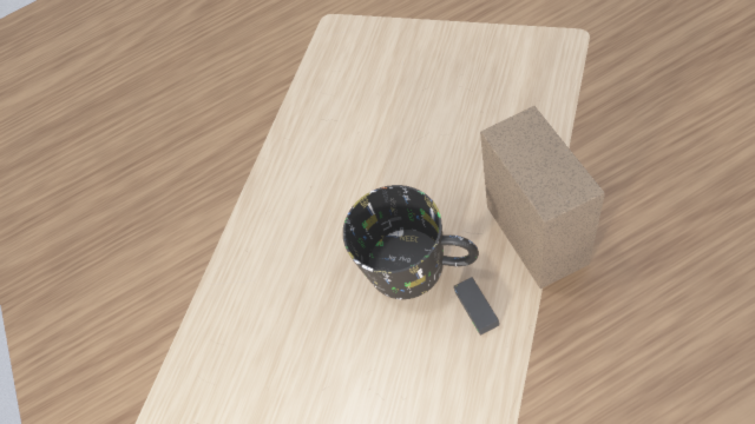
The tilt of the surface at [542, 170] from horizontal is 0°.
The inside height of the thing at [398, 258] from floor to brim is 8 cm.
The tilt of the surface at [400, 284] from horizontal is 85°.
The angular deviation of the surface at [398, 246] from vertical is 90°.
